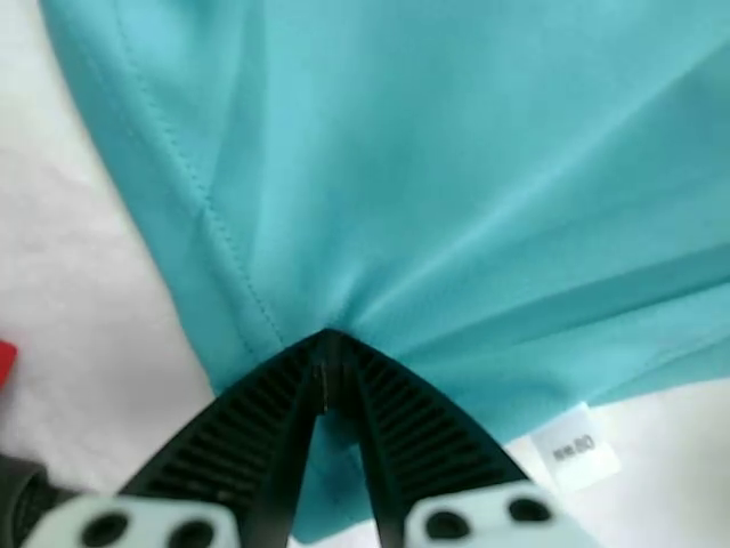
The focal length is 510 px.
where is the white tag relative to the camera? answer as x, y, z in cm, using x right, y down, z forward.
5.4, 4.6, 13.1
